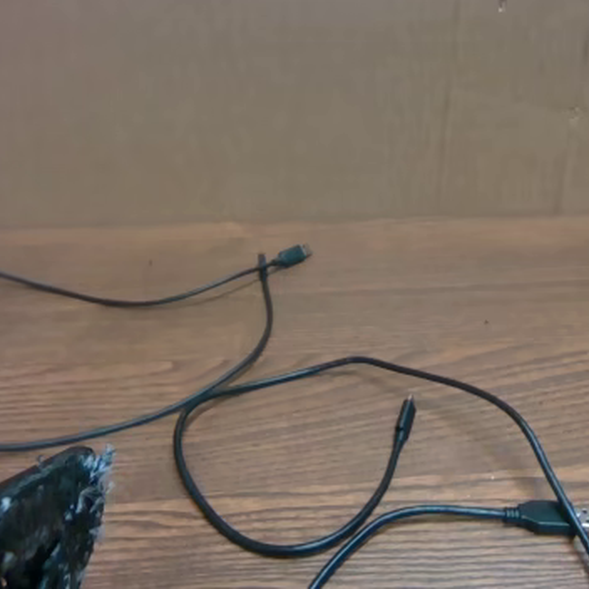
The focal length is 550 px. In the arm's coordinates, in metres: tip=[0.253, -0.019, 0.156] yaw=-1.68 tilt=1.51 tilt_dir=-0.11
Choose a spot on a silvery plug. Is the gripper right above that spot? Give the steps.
Silvery plug: at (558, 521)
Spot straight below the gripper: below the picture
Gap right in the picture ≈ 0.099 m
Gap up in the picture ≈ 0.115 m
Picture right, in the arm's axes = (cos(yaw), sin(yaw)) = (cos(-1.68), sin(-1.68)) = (-0.109, -0.994)
Picture up, in the arm's axes = (-sin(yaw), cos(yaw)) = (0.994, -0.109)
Move = gap right · picture right + gap up · picture up = 0.099 · (-0.109, -0.994) + 0.115 · (0.994, -0.109) = (0.104, -0.111) m
Target = tip + move = (0.253, -0.019) + (0.104, -0.111) = (0.357, -0.130) m
Distance to move = √(0.104² + (-0.111)²) = 0.152 m
Lined up (within 0.02 m)? 0.152 ≥ 0.02, so no
